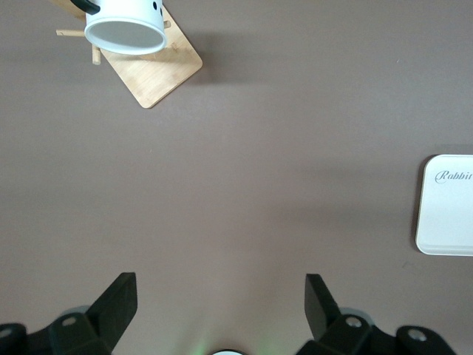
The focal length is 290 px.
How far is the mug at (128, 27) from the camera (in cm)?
32.8
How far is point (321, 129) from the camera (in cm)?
60.3
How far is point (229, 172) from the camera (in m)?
0.630
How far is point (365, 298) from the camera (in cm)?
66.3
